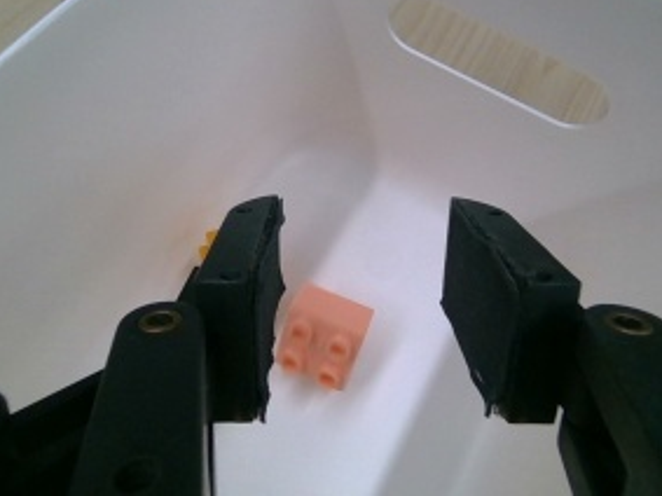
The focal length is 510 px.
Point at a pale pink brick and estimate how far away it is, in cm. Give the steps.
Position in the image: (328, 335)
Endpoints: (304, 374), (338, 295)
Span in the image = √((338 − 304)² + (374 − 295)²) = 86 px
True span ≈ 3.7 cm
Depth = focal length × true span / span in the image = 510 × 3.7 / 86 = 21.9 cm
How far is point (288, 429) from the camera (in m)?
0.216
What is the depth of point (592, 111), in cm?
18.1
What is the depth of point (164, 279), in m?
0.230
